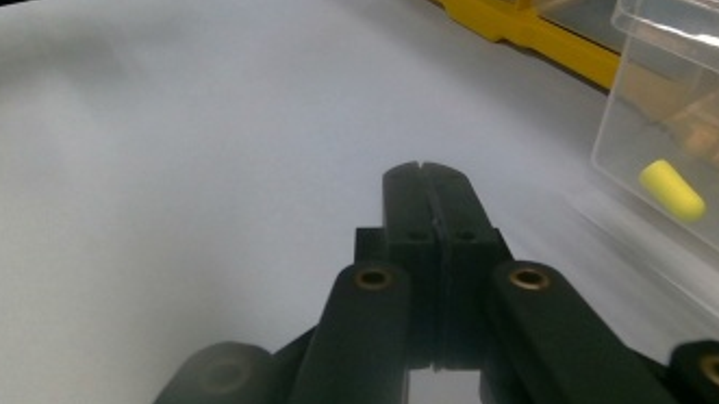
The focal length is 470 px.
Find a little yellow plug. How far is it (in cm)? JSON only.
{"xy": [663, 181], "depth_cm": 17.3}
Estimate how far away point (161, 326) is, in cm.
18.0
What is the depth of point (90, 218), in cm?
22.3
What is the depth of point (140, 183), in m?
0.24
